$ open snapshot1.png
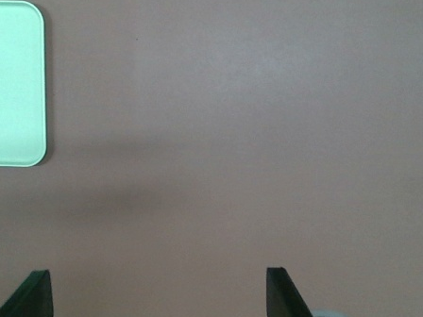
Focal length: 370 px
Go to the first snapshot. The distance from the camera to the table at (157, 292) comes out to 64.2 centimetres.
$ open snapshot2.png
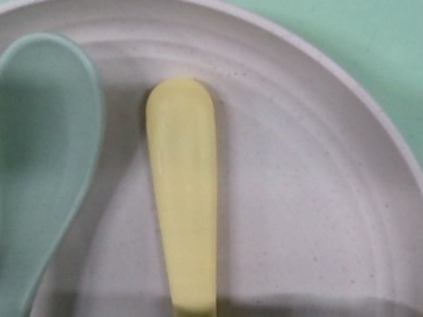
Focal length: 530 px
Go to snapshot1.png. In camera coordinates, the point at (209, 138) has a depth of 60.5 centimetres.
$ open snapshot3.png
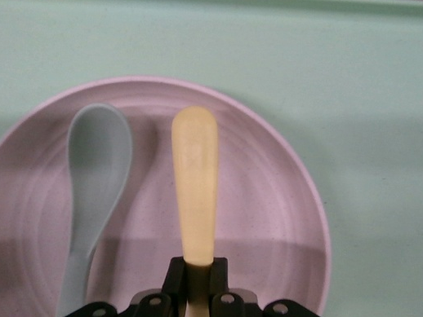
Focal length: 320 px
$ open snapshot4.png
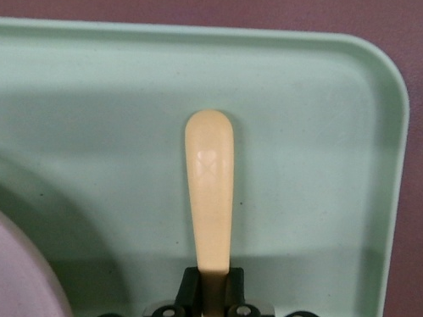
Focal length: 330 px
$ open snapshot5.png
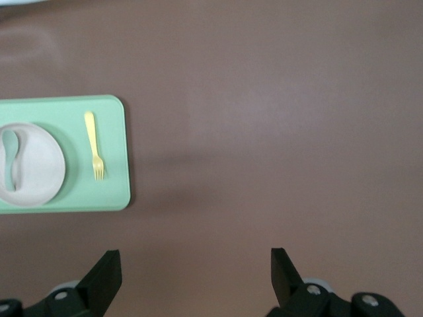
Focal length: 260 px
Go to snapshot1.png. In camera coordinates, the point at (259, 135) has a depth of 61.0 centimetres.
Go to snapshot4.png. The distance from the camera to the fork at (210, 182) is 13.8 centimetres.
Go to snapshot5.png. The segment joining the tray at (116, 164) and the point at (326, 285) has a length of 57.9 centimetres.
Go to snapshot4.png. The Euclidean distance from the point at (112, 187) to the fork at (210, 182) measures 4.8 centimetres.
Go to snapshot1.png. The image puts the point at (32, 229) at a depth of 60.8 centimetres.
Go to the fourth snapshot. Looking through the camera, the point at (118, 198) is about 15.7 centimetres away.
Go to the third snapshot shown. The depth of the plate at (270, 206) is 18.4 centimetres.
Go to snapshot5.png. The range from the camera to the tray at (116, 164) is 59.4 centimetres.
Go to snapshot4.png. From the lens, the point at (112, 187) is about 15.6 centimetres away.
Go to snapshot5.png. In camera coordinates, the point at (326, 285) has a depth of 61.0 centimetres.
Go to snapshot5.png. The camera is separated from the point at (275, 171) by 58.7 centimetres.
